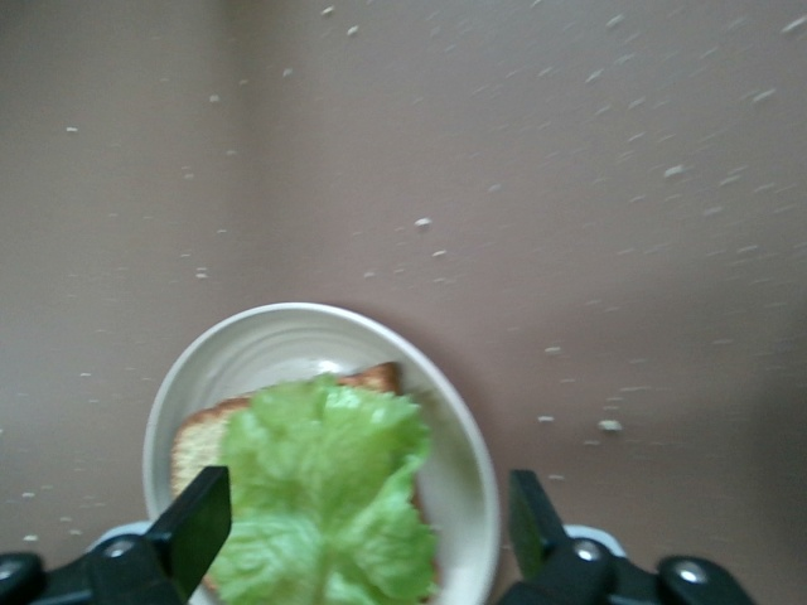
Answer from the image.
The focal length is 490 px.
Which side would I find the plate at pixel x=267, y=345 on relative to my fingers, left or right? Answer: left
left or right to line up w/ the lettuce? Answer: left
Estimate the vertical offset, in the gripper's frame, from the end-effector axis to the plate. [m] Positive means down. Answer: -0.026
Does the TCP fall short of the plate after 0.05 m along its heading? Return a boolean. Answer: true
